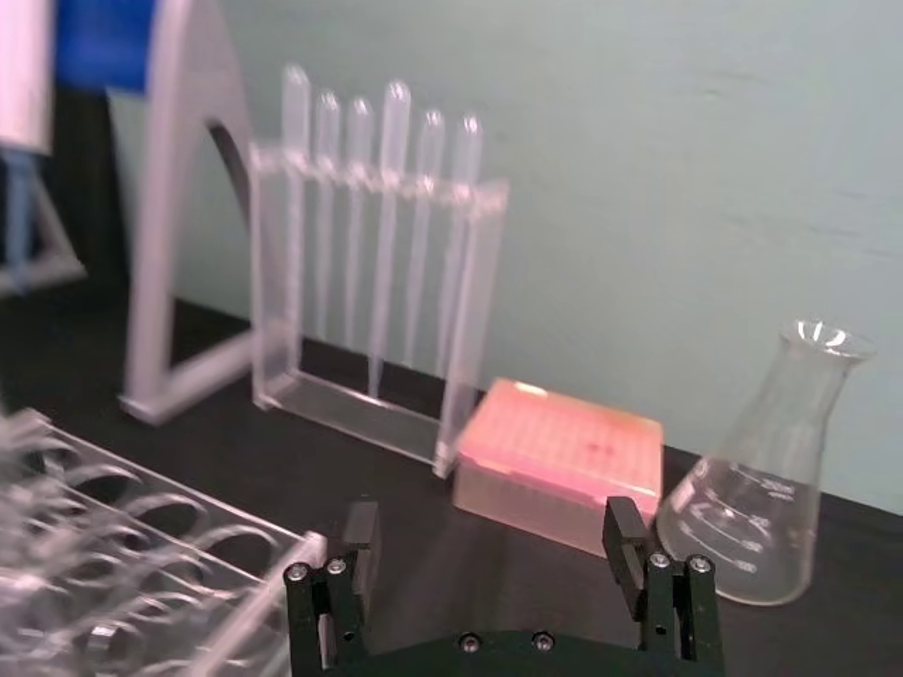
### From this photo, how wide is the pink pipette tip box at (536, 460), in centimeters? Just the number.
11.1

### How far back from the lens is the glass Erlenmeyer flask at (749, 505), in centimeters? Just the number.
28.6

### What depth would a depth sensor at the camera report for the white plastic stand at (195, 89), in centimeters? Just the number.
34.1

